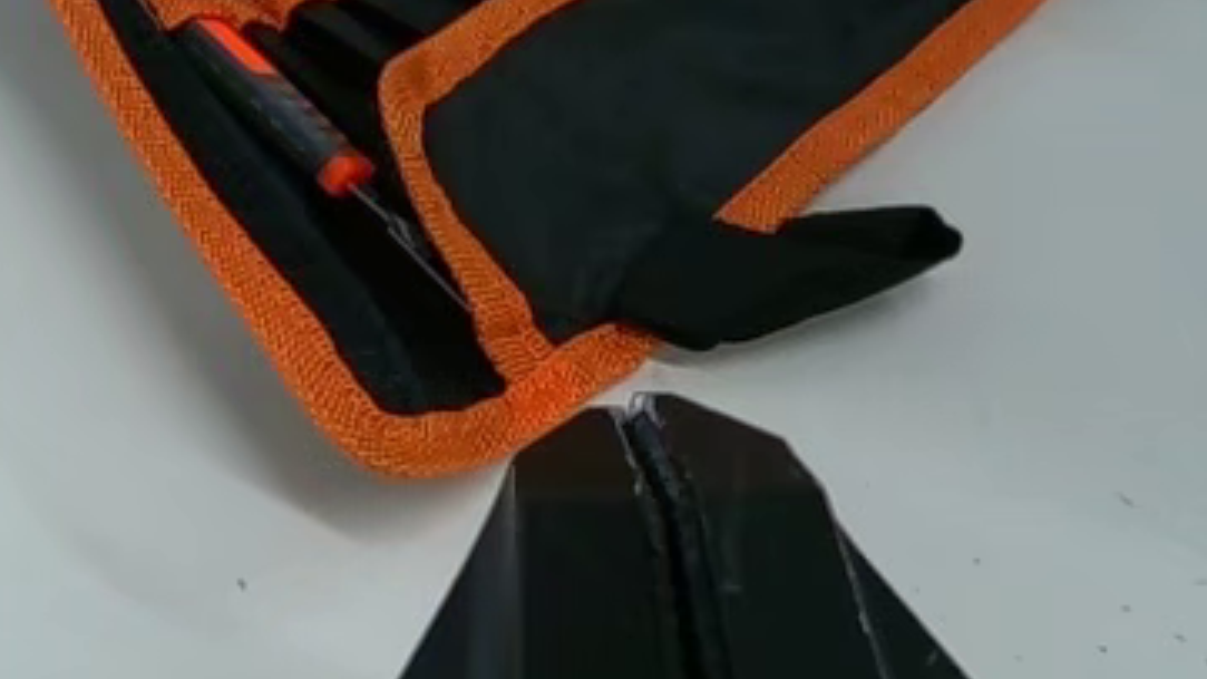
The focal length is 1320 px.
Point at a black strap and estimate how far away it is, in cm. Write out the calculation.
Pixel: (707, 285)
Endpoints: (617, 303), (954, 231)
Size in pixels = √((954 - 617)² + (303 - 231)²) = 345 px
Real size ≈ 5.6 cm
Distance = focal length × real size / size in pixels = 1320 × 5.6 / 345 = 21.4 cm
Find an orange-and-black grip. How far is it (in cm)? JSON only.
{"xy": [239, 68], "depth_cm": 20.9}
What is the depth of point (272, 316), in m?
0.18
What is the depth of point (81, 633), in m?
0.18
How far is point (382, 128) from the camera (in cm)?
21.7
